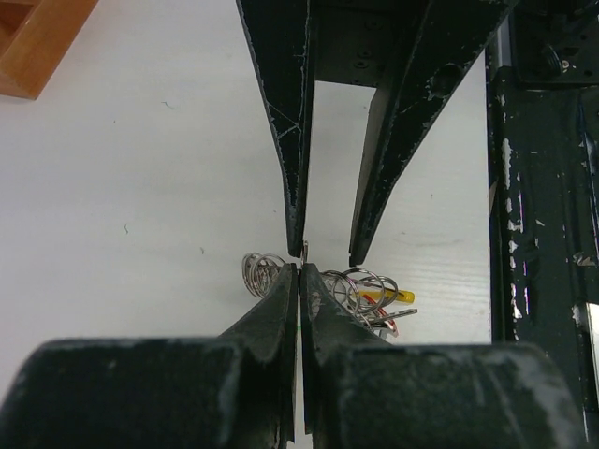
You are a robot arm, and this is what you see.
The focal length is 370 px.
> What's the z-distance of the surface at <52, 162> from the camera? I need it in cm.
About 36.7 cm
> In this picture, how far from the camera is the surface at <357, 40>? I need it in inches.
About 5.0 in
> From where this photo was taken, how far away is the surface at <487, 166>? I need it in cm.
About 30.0 cm
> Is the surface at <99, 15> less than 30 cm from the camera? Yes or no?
No
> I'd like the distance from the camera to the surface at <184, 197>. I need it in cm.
About 32.9 cm
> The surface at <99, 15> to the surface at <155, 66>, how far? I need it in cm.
About 12.9 cm
